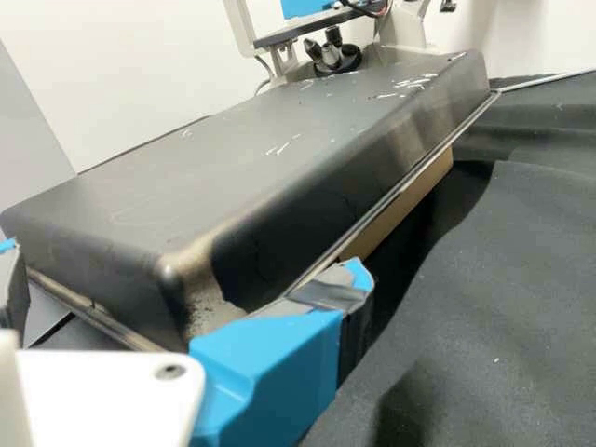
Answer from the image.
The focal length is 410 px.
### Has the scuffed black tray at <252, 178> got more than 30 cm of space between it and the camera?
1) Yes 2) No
2

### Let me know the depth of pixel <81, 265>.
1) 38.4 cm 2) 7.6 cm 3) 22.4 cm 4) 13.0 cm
3

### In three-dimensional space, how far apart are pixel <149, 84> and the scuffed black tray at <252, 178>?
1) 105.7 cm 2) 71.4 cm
1

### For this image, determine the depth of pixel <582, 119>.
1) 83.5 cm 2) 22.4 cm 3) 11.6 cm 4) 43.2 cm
4

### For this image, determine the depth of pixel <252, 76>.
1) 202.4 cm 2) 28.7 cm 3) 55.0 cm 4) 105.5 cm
4

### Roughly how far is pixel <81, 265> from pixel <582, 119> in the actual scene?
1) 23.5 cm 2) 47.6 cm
2

